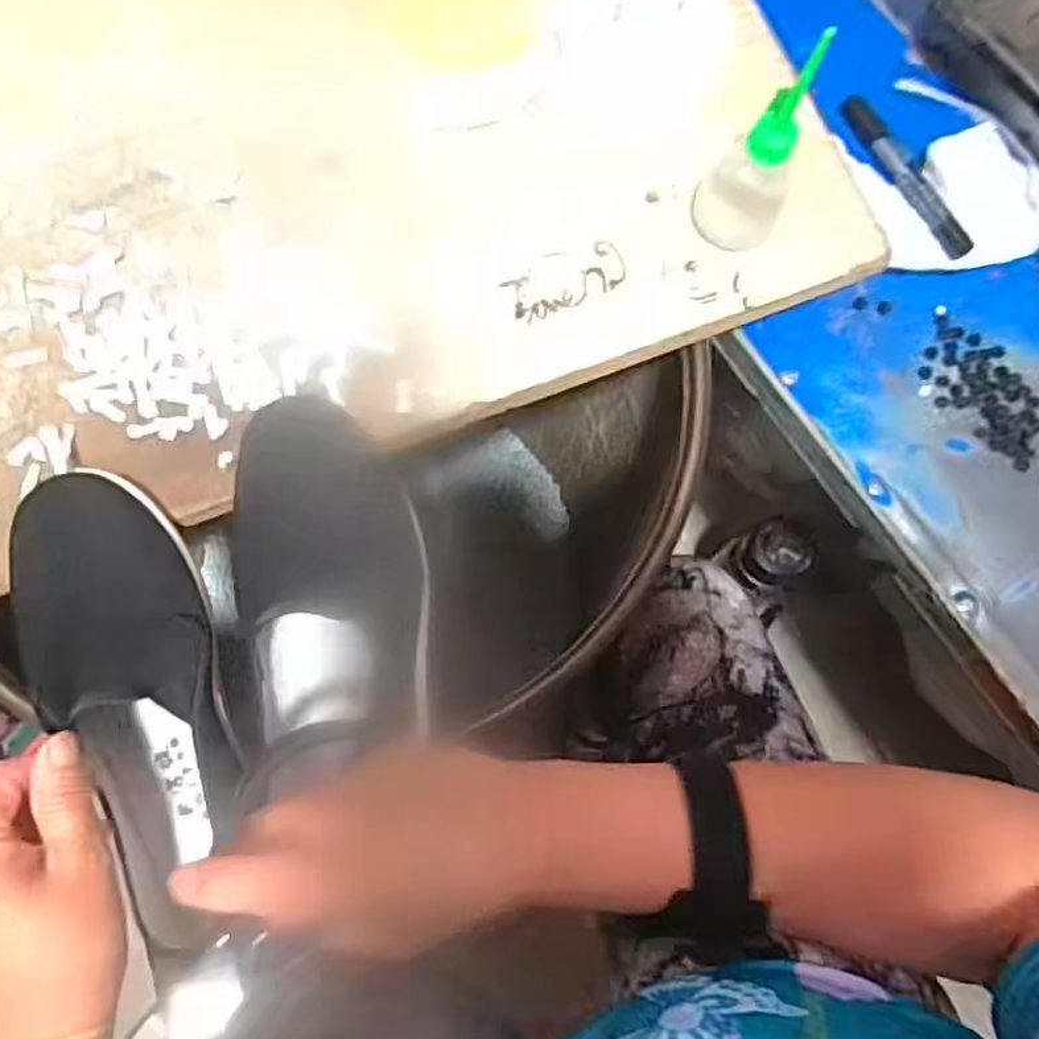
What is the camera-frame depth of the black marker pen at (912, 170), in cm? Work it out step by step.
Edge pixels: (845, 99), (968, 254)
Real size parallel to the image plane ≈ 13.2 cm
Apparent size = √((968 - 845)² + (254 - 99)²) = 198 px
Focal length ≈ 770 px
Depth = focal length · real size / apparent size = 770 · 13.2 / 198 = 51.3 cm
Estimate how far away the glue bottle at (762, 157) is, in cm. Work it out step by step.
Edge pixels: (833, 26), (720, 250)
Real size parallel to the image plane ≈ 13.1 cm
Apparent size = √((833 - 720)² + (250 - 26)²) = 251 px
Depth = focal length · real size / apparent size = 770 · 13.1 / 251 = 40.2 cm
